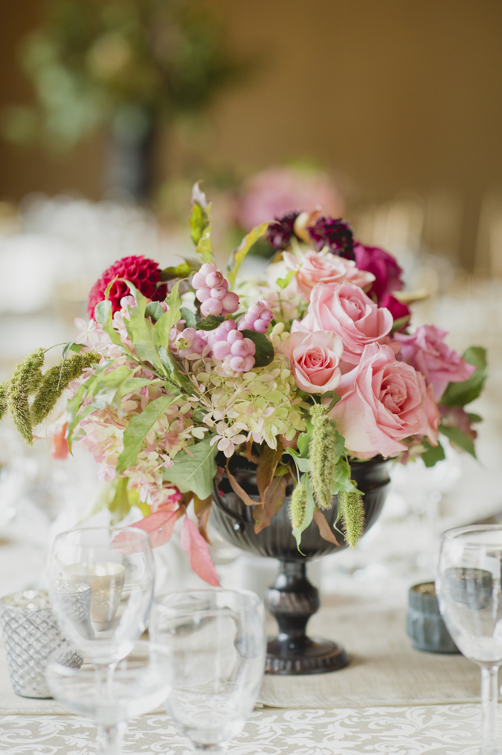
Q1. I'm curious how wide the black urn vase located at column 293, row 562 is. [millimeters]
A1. ~172 mm.

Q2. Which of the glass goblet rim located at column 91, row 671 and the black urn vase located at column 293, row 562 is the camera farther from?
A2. The black urn vase.

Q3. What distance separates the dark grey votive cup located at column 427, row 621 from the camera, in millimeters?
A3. ~1205 mm.

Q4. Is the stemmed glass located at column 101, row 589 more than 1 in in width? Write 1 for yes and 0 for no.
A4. 1

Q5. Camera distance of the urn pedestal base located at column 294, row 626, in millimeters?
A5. ~1189 mm.

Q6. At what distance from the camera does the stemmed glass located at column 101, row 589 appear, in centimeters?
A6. ~96.1 cm.

